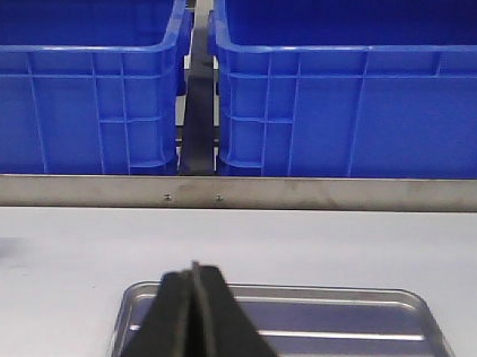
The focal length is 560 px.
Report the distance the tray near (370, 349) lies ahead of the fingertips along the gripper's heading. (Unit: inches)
Estimated 8.9 inches.
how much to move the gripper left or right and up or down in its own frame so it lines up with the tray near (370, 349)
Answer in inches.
It's 5.1 inches to the right and 7.7 inches down in the gripper's frame.
